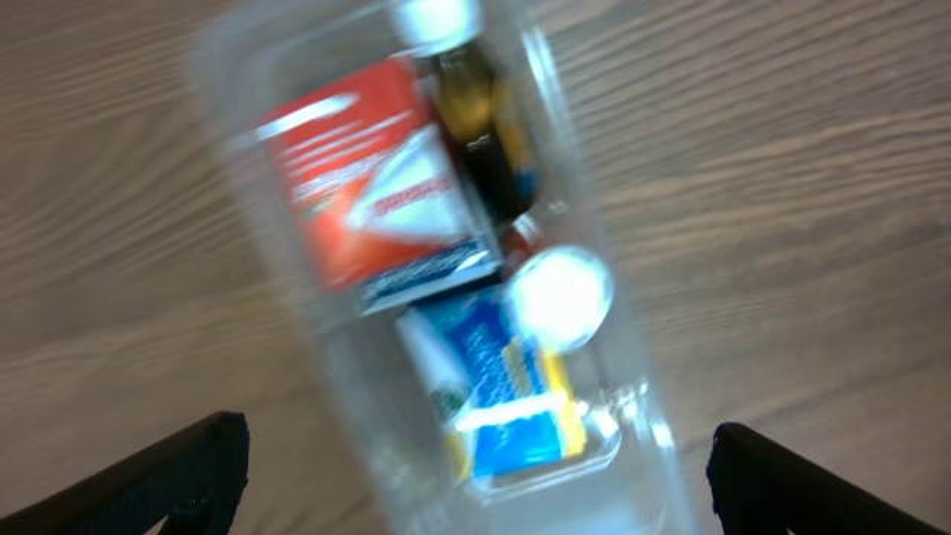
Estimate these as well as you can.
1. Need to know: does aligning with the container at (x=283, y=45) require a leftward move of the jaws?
Yes.
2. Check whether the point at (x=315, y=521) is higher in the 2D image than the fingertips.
No.
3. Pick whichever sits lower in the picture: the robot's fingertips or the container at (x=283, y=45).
The robot's fingertips.
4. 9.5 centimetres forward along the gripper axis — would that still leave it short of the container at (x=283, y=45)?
Yes.
